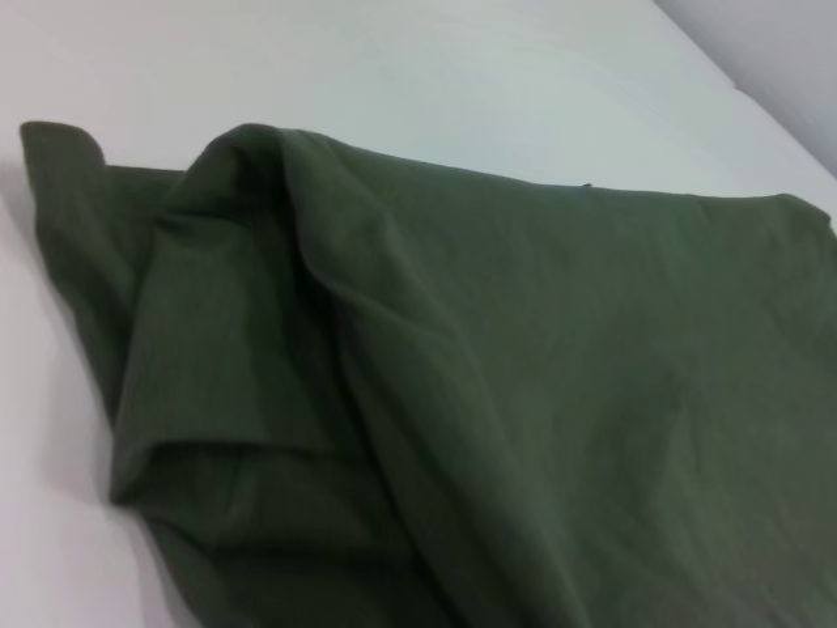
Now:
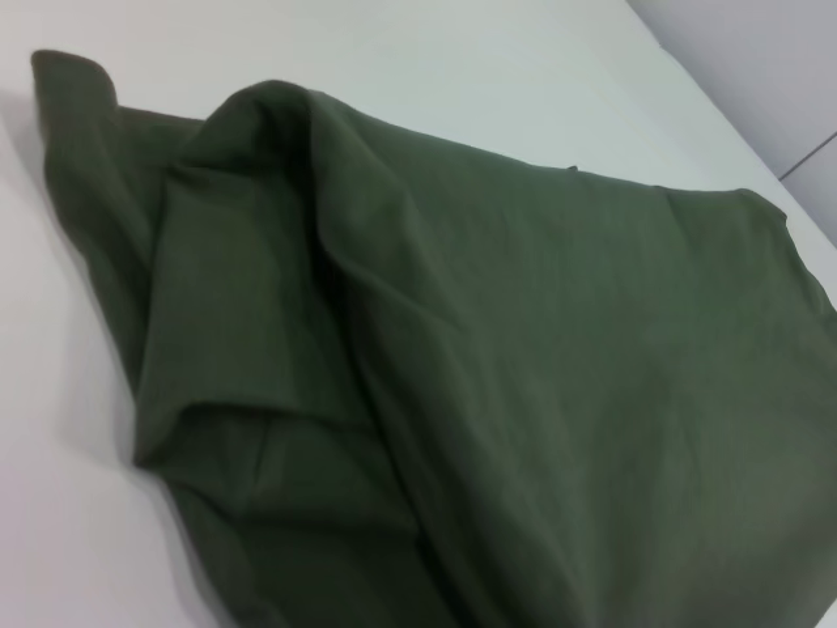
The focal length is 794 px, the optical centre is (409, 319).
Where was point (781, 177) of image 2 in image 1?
out of view
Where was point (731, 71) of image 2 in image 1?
[810, 104]
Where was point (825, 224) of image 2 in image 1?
out of view
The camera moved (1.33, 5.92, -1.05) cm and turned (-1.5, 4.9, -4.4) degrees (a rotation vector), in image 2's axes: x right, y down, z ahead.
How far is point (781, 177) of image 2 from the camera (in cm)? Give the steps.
Same point in image 1: out of view, so can't triangulate
Estimated depth ≈ 94.8 cm
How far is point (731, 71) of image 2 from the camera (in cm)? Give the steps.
Same point in image 1: (810, 104)
Lens distortion: small
With the camera's turn undone = (810, 104) rotated by (1.5, -4.9, 4.4) degrees = (746, 118)
Shift in y = 118 - 71 = 47 px
Pixels from centre = 118 - 319 = -201 px
Depth = (focal length · move down - pixels from centre · move ahead) / shift = (794 · 5.92 - (-201) · (-1.05)) / 47 = (4700.48 - 211.05) / 47 = 4489.43 / 47 = 95.5 cm
